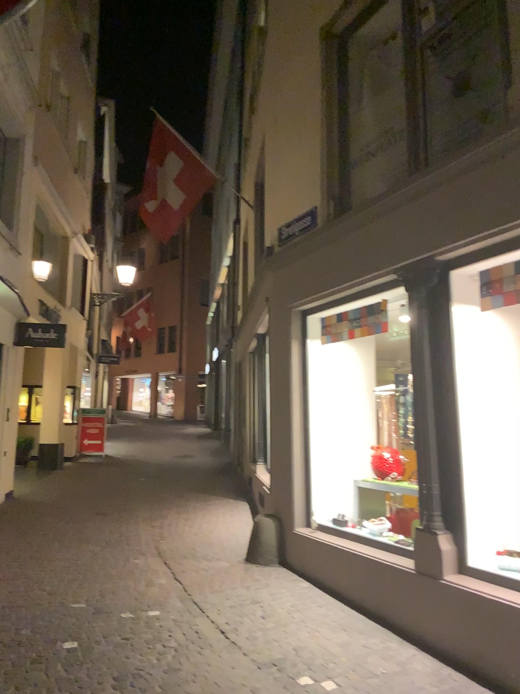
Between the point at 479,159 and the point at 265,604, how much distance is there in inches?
145

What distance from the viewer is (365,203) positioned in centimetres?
490

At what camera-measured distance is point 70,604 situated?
175 inches

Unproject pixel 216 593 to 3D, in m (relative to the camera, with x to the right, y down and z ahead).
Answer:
(-0.35, 2.13, 4.83)

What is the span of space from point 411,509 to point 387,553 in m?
0.52

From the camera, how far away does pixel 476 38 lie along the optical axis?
13.3 ft

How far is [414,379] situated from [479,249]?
1093mm

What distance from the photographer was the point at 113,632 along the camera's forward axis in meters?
4.01

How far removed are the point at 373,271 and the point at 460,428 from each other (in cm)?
146

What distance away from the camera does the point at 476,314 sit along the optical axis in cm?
437

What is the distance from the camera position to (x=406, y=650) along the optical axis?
12.9 feet

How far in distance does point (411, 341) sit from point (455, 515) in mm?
1314

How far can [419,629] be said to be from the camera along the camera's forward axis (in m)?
4.04

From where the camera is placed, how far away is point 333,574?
4926 mm

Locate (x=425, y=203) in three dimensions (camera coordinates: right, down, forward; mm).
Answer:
(1235, -1010, 4277)

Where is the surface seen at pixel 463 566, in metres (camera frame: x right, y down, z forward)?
(1.43, 1.58, 4.02)

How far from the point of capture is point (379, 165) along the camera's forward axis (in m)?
4.93
